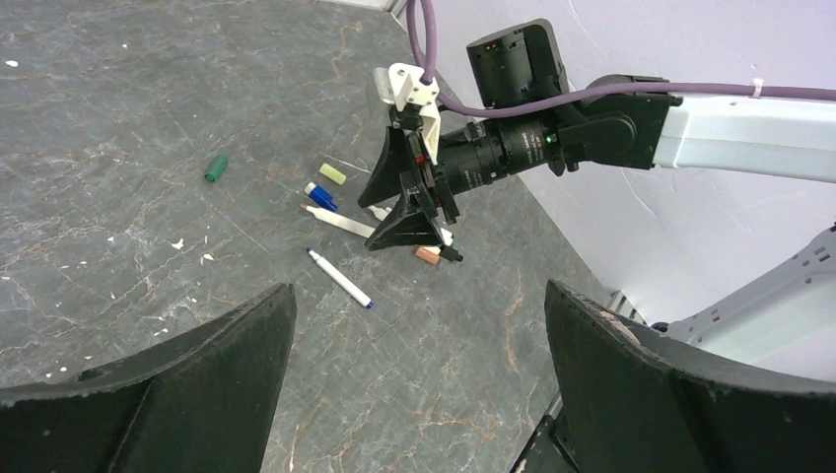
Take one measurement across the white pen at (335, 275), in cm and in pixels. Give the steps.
Real size ≈ 8.7 cm
Opposite edges: (307, 250), (372, 307)
Size in pixels = √((372 - 307)² + (307 - 250)²) = 86 px
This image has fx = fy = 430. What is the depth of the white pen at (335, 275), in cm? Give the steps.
Distance = focal length × real size / size in pixels = 430 × 8.7 / 86 = 43.5 cm
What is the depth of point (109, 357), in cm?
28.7
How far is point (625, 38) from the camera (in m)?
0.67
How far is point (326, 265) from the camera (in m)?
0.42
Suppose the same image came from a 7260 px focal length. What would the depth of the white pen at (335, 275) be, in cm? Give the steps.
Distance = focal length × real size / size in pixels = 7260 × 8.7 / 86 = 734.4 cm
